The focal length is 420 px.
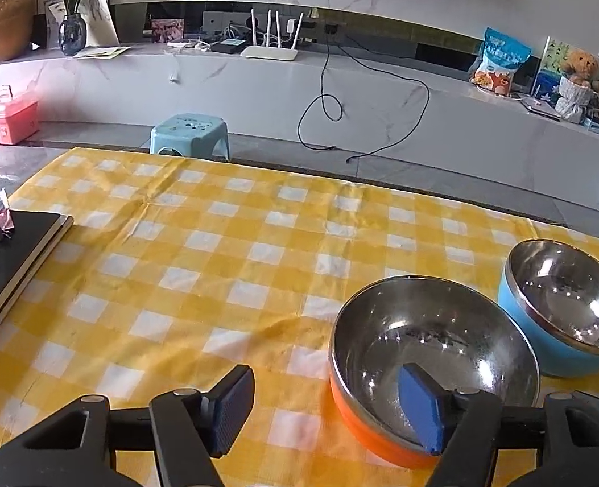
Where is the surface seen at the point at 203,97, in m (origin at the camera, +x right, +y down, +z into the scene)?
(-0.358, -0.544, 1.493)

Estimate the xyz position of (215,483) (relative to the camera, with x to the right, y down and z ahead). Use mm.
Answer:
(-15, 40, 62)

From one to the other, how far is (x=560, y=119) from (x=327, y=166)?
0.908 meters

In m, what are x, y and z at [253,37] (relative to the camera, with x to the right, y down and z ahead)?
(-0.185, -0.802, 1.516)

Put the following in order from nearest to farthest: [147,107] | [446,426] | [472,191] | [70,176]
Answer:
[446,426]
[70,176]
[472,191]
[147,107]

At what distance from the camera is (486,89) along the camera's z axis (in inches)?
56.98

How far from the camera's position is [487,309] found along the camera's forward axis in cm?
25.6

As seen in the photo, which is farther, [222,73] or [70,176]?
[222,73]

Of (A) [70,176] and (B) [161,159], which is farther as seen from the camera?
(B) [161,159]

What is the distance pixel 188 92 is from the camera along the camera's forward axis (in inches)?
58.65

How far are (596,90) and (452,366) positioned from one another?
166.8 cm

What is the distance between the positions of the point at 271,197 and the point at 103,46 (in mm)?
1566

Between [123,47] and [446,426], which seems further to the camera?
[123,47]

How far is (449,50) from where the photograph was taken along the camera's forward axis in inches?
58.65

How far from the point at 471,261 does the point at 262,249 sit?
0.686ft

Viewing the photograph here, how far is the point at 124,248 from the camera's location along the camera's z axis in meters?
0.379

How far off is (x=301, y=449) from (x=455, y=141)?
1396 mm

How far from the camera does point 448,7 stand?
1.365 metres

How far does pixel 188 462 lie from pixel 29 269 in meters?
0.346

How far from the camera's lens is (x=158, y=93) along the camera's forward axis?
1506mm

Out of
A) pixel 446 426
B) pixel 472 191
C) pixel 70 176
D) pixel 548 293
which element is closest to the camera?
pixel 446 426

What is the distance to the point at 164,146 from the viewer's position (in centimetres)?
121.5

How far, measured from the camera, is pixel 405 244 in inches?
16.50
